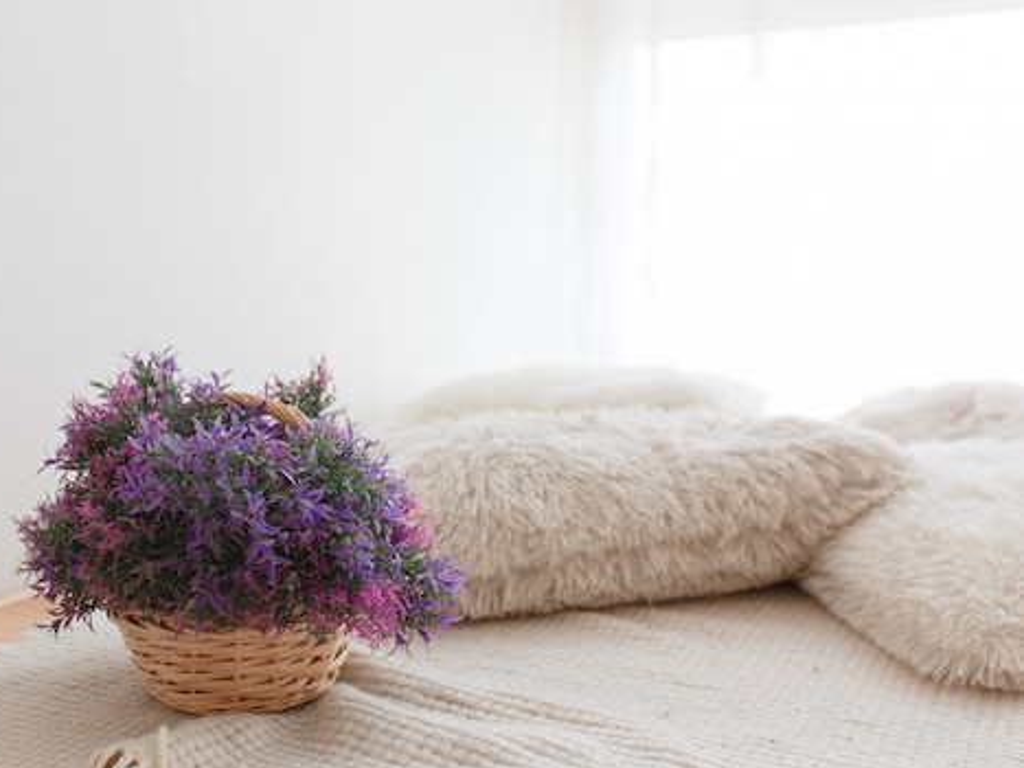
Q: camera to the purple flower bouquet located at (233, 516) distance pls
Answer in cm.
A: 117.5 cm
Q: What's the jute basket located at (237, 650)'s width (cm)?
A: 16.2 cm
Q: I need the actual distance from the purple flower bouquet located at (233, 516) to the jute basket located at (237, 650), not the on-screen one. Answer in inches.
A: 5.2 in
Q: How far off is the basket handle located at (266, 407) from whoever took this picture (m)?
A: 1.280 m
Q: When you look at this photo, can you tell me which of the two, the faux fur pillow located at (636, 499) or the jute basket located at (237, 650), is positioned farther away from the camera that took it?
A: the faux fur pillow
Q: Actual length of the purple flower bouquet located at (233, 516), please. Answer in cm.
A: 28.2 cm
